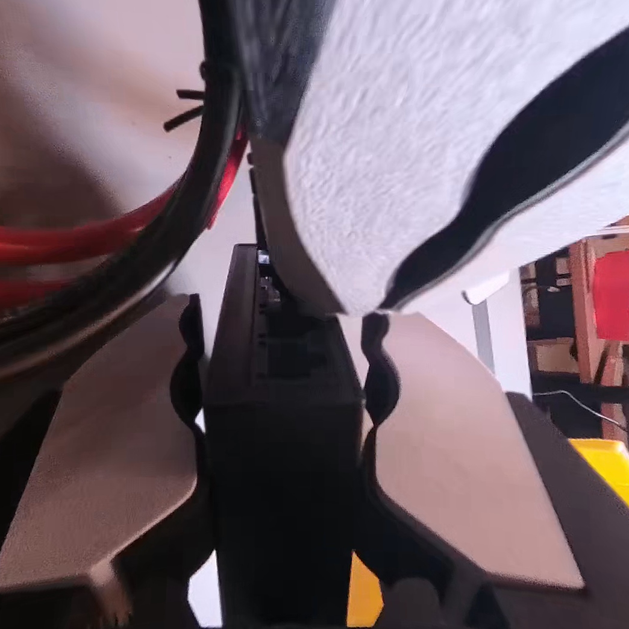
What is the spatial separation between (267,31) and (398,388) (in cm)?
7.1

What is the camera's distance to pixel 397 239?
2.47 inches

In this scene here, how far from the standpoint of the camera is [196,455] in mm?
75

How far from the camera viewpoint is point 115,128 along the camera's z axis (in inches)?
5.23

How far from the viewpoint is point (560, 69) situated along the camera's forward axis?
4.3 centimetres

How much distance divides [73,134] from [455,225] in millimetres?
102

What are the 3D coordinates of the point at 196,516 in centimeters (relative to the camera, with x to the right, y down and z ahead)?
(-1.8, 3.0, 6.9)

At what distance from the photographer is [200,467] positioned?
0.240ft

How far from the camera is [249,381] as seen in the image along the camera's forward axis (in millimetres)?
73

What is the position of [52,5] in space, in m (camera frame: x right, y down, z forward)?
(-0.066, -0.077, 0.120)

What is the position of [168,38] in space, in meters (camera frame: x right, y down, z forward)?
(-0.046, -0.085, 0.151)

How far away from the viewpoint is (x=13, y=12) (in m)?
0.112

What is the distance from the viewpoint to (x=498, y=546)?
0.066 m

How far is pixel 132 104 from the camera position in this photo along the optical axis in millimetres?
138
